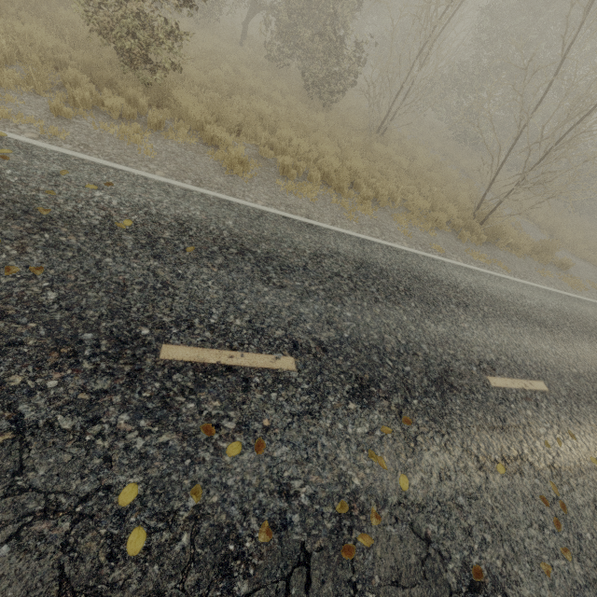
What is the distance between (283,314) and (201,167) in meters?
4.33

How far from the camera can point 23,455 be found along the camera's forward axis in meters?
2.19

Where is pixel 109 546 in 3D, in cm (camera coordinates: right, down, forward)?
(-131, 171, 206)

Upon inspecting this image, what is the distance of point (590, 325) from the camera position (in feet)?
28.2

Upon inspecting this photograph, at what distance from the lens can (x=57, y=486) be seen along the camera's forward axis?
84.7 inches

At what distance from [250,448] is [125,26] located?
358 inches

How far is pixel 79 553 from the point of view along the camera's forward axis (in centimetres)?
199

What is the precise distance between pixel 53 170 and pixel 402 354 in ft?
19.2

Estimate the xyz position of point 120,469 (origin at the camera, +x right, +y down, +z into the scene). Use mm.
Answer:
(-1399, 1347, 2350)

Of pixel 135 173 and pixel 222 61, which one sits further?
pixel 222 61

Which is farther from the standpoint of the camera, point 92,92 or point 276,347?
point 92,92

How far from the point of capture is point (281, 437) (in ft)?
9.83

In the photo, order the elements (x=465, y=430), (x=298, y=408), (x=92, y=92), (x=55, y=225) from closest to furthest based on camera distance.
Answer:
(x=298, y=408) < (x=55, y=225) < (x=465, y=430) < (x=92, y=92)

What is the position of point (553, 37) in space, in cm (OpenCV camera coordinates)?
(1413, -1444, 1653)

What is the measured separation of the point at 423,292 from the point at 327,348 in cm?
311

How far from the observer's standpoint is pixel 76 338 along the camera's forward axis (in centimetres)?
286

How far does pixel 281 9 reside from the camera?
44.8ft

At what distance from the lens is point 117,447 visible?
243 cm

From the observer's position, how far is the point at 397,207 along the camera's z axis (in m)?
9.61

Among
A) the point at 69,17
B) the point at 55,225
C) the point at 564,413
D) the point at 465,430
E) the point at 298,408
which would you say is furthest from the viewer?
the point at 69,17

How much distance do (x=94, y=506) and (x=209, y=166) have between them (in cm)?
635

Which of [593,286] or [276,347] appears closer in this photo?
[276,347]

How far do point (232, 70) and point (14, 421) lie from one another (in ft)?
49.3
